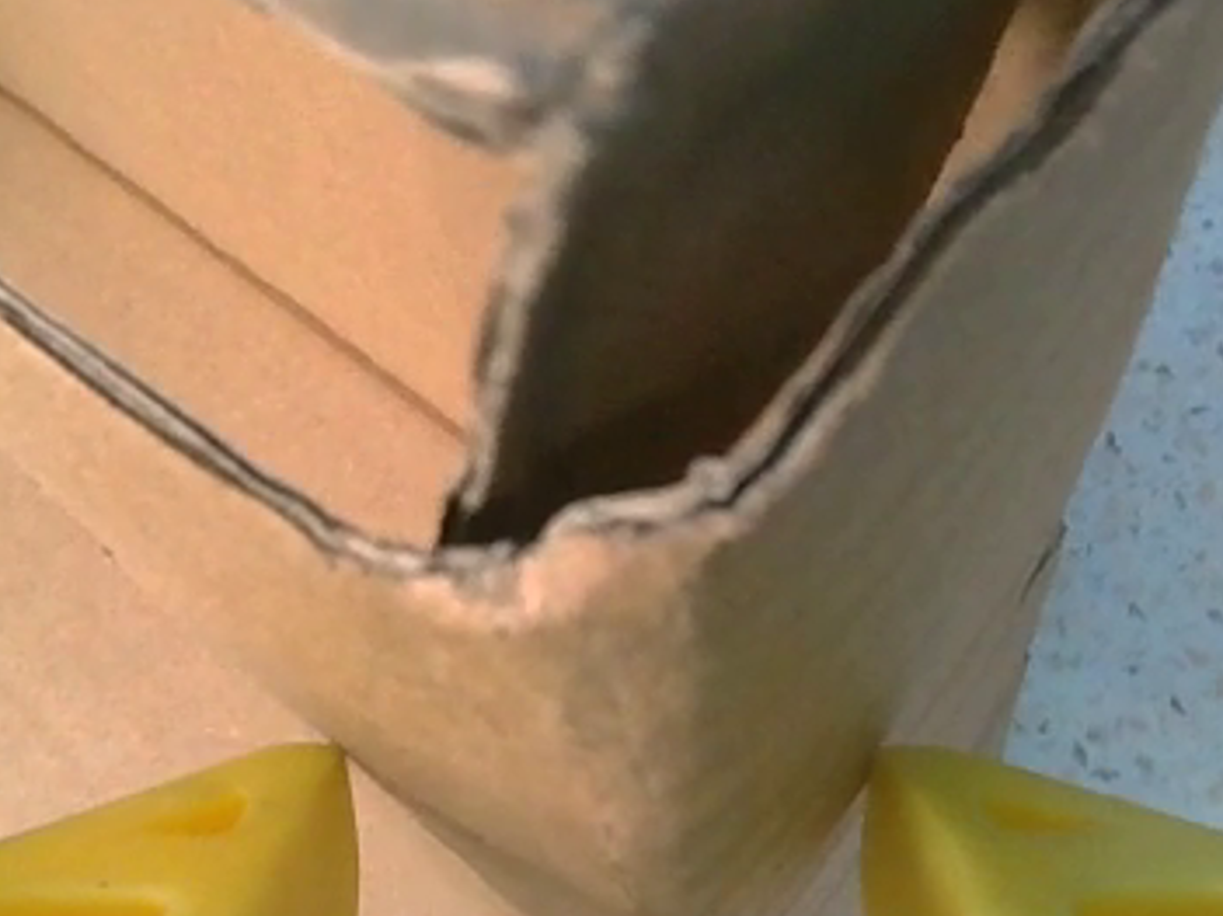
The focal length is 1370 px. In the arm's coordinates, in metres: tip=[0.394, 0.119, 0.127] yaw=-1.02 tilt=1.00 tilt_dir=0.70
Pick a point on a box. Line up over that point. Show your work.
Box: at (792, 607)
Spot straight below the gripper: (607, 813)
Error right in the picture ~ 0.016 m
Error up in the picture ~ 0.004 m
Picture right, in the arm's axes = (cos(yaw), sin(yaw)) = (cos(-1.02), sin(-1.02)) = (0.523, -0.852)
Picture up, in the arm's axes = (-sin(yaw), cos(yaw)) = (0.852, 0.523)
Move = error right * picture right + error up * picture up = 0.016 * (0.523, -0.852) + 0.004 * (0.852, 0.523) = (0.012, -0.012) m
Goal = tip + move = (0.394, 0.119) + (0.012, -0.012) = (0.406, 0.107) m
Length of the move = sqrt(0.012**2 + (-0.012)**2) = 0.017 m
Already lined up (within 0.02 m)? 0.017 < 0.02, so yes
